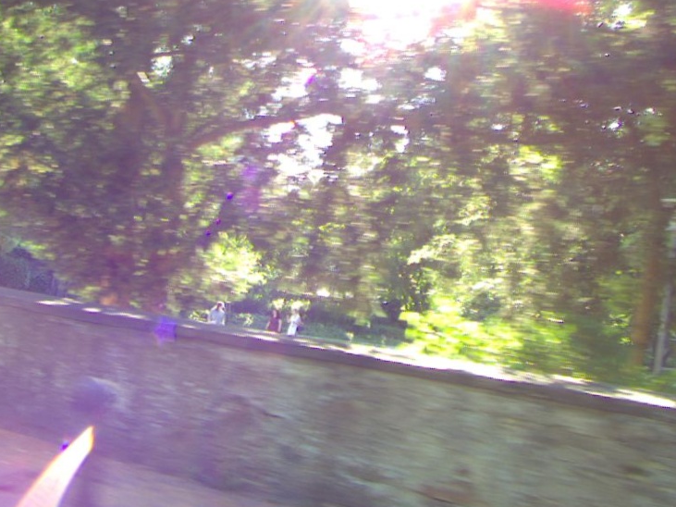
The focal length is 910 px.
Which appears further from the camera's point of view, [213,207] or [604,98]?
[213,207]

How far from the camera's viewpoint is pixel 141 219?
748cm

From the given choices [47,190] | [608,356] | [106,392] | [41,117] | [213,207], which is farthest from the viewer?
[213,207]

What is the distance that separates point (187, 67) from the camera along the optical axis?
763 cm

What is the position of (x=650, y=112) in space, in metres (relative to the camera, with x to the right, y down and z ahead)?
(1.73, -0.77, 5.63)

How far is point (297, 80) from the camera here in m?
7.00

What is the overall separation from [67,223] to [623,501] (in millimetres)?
5164

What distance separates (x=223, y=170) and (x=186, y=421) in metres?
3.71

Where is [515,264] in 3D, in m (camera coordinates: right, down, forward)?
(1.26, 0.08, 7.04)

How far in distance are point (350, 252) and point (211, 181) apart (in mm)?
2960

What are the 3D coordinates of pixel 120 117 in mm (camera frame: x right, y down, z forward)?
(-2026, -1228, 8322)

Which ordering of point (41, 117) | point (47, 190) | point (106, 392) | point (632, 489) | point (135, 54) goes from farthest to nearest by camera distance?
point (41, 117) → point (47, 190) → point (135, 54) → point (106, 392) → point (632, 489)

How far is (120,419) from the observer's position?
5.75 meters

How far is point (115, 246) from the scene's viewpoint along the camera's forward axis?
776cm

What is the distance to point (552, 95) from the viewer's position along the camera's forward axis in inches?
245

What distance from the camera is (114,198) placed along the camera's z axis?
740cm

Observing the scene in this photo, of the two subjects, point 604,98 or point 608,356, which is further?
point 608,356

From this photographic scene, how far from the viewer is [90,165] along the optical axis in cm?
727

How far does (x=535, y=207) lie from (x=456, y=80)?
1.74 meters

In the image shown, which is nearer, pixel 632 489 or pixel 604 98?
pixel 632 489

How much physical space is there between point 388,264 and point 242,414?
1548 millimetres

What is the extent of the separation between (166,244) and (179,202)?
95cm

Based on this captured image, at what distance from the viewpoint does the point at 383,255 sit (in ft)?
20.5
